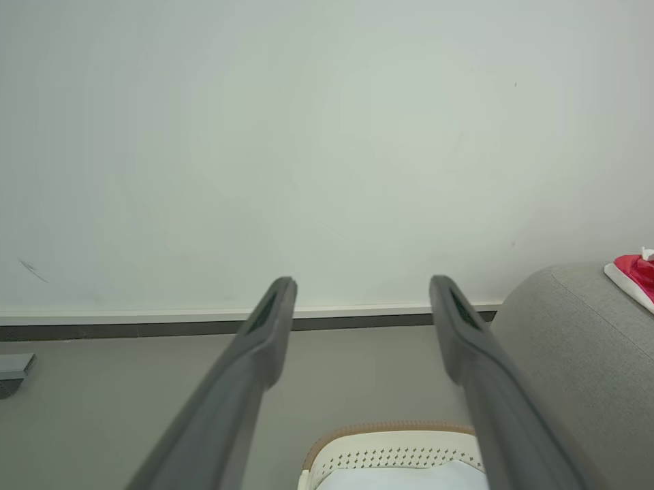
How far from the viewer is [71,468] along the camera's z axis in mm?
513

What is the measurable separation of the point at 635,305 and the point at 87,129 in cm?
89.4

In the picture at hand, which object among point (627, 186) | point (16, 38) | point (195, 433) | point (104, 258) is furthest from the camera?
point (627, 186)

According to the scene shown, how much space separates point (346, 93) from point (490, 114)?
294 millimetres

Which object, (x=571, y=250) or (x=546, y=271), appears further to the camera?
(x=571, y=250)

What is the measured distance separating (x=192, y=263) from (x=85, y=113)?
30.7 cm

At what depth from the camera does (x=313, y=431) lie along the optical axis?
600 millimetres

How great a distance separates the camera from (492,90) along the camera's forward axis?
0.621 meters

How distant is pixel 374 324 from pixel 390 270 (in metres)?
0.165

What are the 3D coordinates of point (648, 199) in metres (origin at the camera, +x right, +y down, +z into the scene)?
(0.856, -0.124, 0.800)

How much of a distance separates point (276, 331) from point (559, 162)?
852mm

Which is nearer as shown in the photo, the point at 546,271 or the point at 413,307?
the point at 546,271

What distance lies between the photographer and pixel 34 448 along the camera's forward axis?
53.2 centimetres

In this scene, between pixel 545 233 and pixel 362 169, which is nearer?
pixel 362 169

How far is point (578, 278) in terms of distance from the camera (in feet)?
1.720

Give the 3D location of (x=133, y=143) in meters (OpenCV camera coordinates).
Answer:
(-0.321, -0.169, 0.578)

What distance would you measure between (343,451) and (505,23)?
76.0 centimetres

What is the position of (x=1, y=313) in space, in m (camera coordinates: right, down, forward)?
(-0.652, 0.138, 0.683)

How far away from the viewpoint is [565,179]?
2.416ft

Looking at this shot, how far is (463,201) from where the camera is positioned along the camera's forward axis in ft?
2.384

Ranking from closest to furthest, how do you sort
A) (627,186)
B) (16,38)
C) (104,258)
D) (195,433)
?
(195,433)
(16,38)
(104,258)
(627,186)

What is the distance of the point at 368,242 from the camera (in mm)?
741

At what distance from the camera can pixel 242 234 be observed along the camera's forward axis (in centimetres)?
68.6
